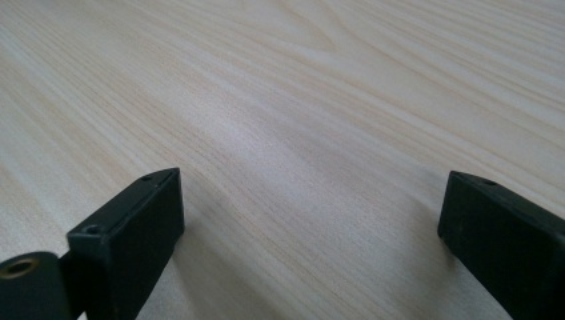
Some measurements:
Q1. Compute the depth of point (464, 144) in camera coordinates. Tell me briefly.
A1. The camera sees point (464, 144) at a depth of 11.6 cm.

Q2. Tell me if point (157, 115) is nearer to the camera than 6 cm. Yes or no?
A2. no

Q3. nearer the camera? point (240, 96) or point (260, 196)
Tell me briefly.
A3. Comparing point (240, 96) with point (260, 196), the nearer to the camera is point (260, 196).

